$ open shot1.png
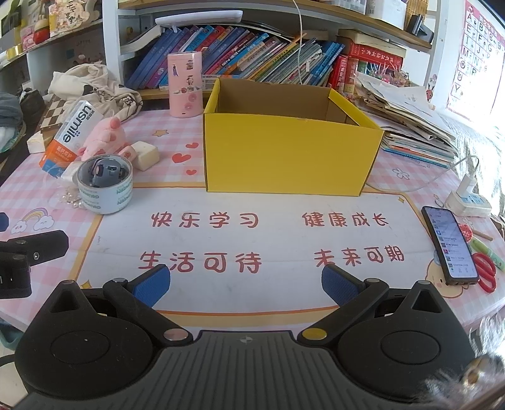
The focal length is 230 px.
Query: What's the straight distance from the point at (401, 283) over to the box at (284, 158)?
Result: approximately 223 millimetres
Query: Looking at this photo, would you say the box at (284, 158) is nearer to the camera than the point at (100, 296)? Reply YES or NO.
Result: NO
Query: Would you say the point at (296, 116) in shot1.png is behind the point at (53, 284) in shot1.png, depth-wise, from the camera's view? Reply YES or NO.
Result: YES
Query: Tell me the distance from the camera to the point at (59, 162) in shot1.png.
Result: approximately 314 millimetres
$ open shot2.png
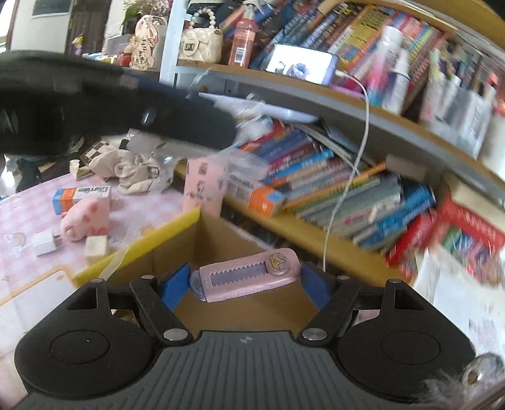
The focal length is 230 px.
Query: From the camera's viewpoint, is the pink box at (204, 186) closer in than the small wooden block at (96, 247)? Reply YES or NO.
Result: NO
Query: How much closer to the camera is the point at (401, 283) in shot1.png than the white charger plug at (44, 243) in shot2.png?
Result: 86 millimetres
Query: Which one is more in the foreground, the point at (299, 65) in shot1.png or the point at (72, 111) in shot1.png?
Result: the point at (72, 111) in shot1.png
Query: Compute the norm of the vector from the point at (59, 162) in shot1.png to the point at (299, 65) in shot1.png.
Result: approximately 651 millimetres
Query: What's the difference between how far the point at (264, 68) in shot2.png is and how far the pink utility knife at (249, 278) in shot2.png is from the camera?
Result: approximately 281 millimetres
